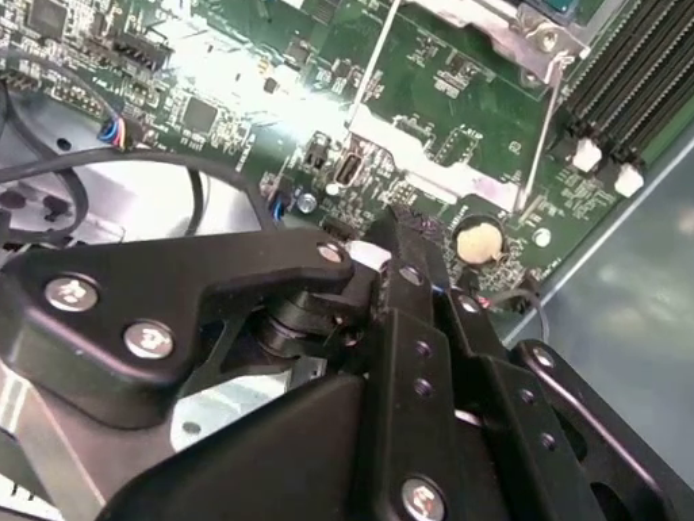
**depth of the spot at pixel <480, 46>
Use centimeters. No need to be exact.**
19

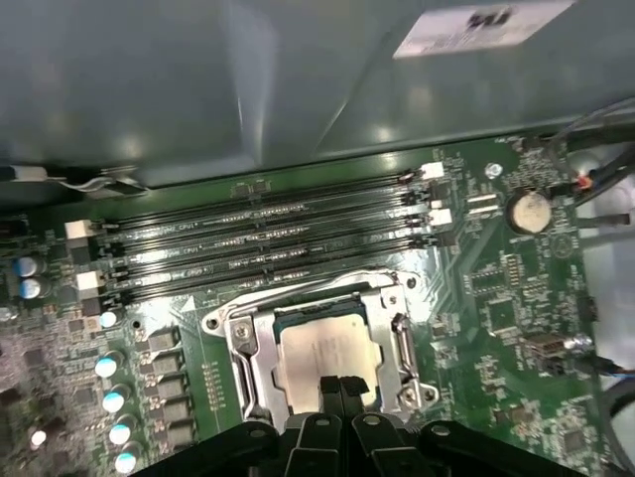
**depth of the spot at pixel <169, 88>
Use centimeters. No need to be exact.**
9

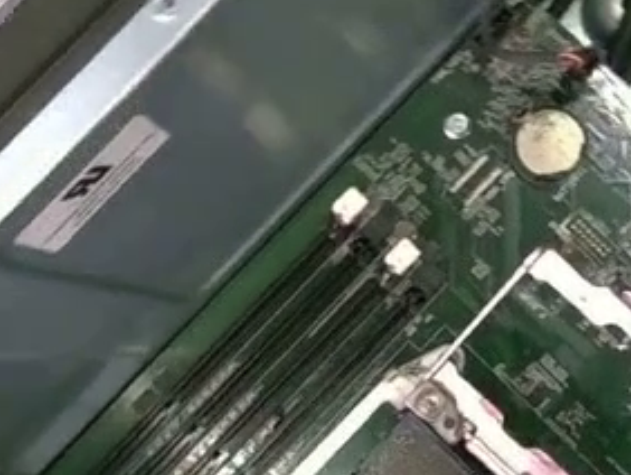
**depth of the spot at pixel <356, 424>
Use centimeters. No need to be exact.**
26

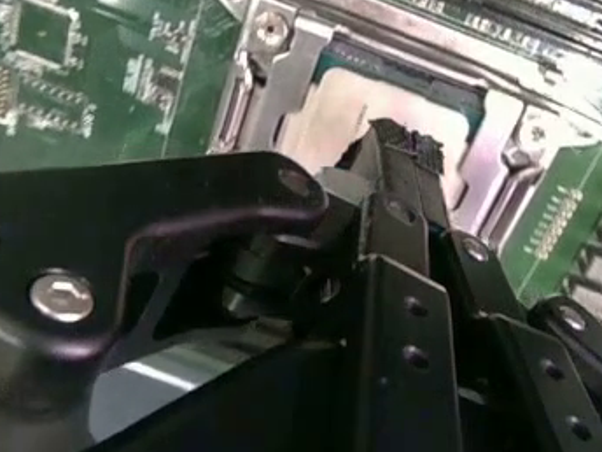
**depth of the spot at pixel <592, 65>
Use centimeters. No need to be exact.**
16

